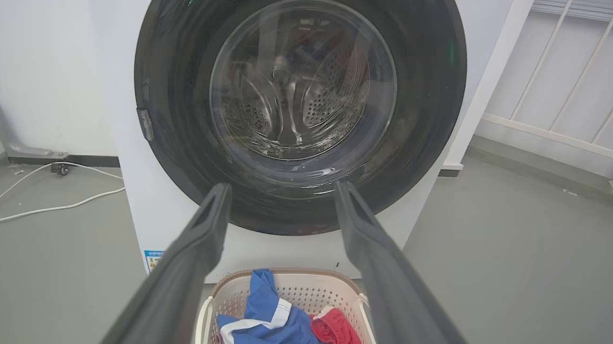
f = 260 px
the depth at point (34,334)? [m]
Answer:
0.48 m
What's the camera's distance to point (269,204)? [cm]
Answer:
49 cm
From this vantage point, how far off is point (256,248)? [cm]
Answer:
58 cm
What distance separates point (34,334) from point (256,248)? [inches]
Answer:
19 in
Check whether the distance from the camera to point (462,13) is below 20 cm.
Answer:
Nope
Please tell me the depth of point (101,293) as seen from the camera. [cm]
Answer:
58 cm
